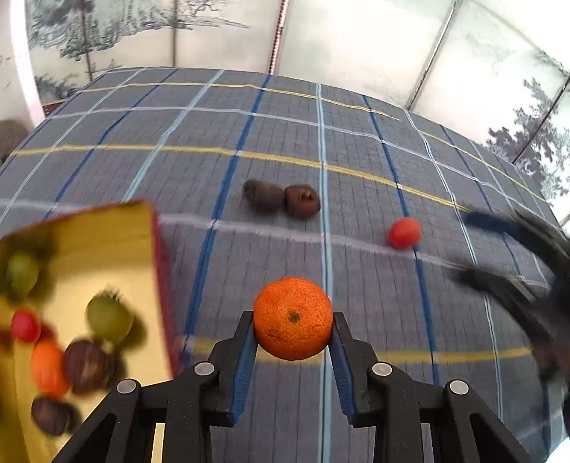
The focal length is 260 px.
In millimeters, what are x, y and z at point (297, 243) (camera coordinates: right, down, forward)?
(12, 10, 236)

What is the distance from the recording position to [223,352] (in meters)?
0.085

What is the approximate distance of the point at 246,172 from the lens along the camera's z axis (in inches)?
11.10

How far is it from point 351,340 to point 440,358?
6.48 inches

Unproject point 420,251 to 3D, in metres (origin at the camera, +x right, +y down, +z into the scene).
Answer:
(0.148, 0.020, 0.258)

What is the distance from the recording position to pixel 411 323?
20.4cm

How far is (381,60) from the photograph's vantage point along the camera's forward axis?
67.6 cm

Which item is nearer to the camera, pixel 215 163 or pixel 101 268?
pixel 101 268

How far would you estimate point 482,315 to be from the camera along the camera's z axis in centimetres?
22.1

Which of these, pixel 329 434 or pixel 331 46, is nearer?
pixel 329 434

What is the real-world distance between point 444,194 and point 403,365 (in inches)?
10.56

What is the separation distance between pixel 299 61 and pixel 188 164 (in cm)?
66.8

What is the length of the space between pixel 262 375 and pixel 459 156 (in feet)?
1.734

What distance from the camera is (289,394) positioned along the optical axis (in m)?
0.157

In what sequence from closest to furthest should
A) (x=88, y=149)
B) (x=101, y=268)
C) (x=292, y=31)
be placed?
(x=101, y=268)
(x=88, y=149)
(x=292, y=31)

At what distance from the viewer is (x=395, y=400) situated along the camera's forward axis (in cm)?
5.7

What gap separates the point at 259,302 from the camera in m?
0.113

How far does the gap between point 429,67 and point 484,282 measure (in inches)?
34.07

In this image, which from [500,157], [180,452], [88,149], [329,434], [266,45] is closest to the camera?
[180,452]

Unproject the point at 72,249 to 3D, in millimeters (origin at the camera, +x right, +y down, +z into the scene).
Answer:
(-195, 12, 184)

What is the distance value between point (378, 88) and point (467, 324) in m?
0.810

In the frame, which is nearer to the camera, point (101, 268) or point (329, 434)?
point (329, 434)

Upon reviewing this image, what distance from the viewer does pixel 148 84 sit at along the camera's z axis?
410mm
